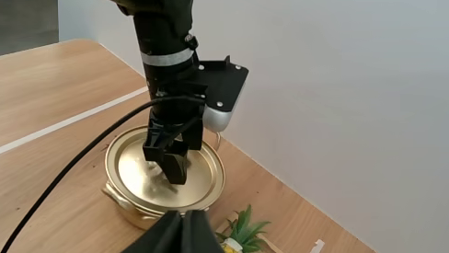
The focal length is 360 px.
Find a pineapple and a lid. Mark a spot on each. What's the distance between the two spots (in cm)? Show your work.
Pineapple: at (243, 243), depth: about 47.2 cm
Lid: at (138, 178), depth: about 47.8 cm
Offset across the image: about 16.4 cm
Depth offset = 47.8 - 47.2 = 0.6 cm
Total distance = sqrt(offset across the image^2 + depth offset^2) = sqrt(16.4^2 + 0.6^2) = 16.4 cm
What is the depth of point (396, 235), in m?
0.564
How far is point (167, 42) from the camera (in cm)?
37.5
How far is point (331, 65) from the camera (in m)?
0.520
